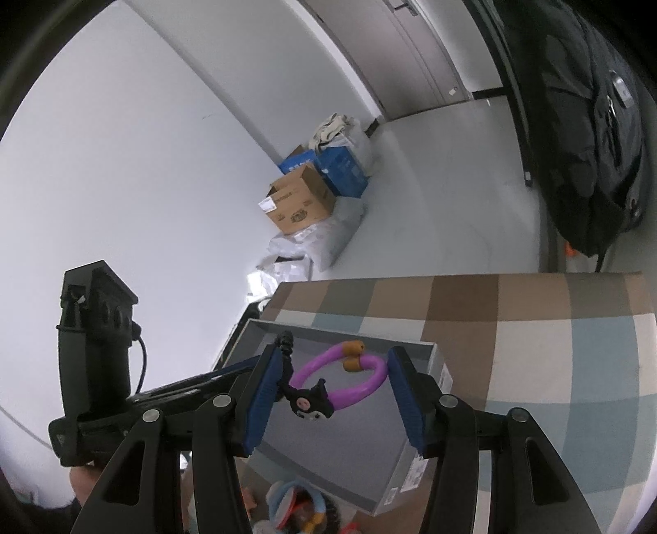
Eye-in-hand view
Input: Tell me how far it is between the black cartoon charm near column 308, row 401 and the table near column 534, row 336. Report lengths in centimetres. Answer in a sentence.
Output: The distance of the black cartoon charm near column 308, row 401 from the table near column 534, row 336 is about 15.9 centimeters.
Input: Tell me how far it is between the spot at column 497, row 136 and the grey box near column 410, row 468. Report lengths in centimetres. Answer in a sentence.
Output: The distance of the spot at column 497, row 136 from the grey box near column 410, row 468 is about 153.1 centimeters.
Input: Tell me how far it is between the spot at column 533, row 248 and the spot at column 150, row 175. Report lengths in centimetres. Answer in a sentence.
Output: The distance of the spot at column 533, row 248 from the spot at column 150, row 175 is about 136.3 centimeters.
Input: Tell me how far it is between the spot at column 378, row 249 and the spot at column 513, row 284. Report lengths in centimetres. Answer in a sentence.
Output: The distance of the spot at column 378, row 249 from the spot at column 513, row 284 is about 81.1 centimeters.
Input: Tell me how far it is between the spot at column 550, row 276 and the spot at column 142, row 357. Report lengths in centimetres. Answer in a sentence.
Output: The distance of the spot at column 550, row 276 from the spot at column 142, row 357 is about 113.2 centimeters.
Input: How much larger is the depth of the table near column 534, row 336 than that of the grey box near column 410, row 468? Report lengths in centimetres. Answer in a sentence.
Output: The depth of the table near column 534, row 336 exceeds that of the grey box near column 410, row 468 by 3.3 centimeters.
Input: Identify whichever of the spot at column 513, row 284 and the spot at column 533, row 248 lies farther from the camera. Answer in a sentence.
Output: For the spot at column 513, row 284 versus the spot at column 533, row 248, the deeper object is the spot at column 533, row 248.
Input: Is the spot at column 497, row 136 more remote from the camera than the black cartoon charm near column 308, row 401?
Output: Yes
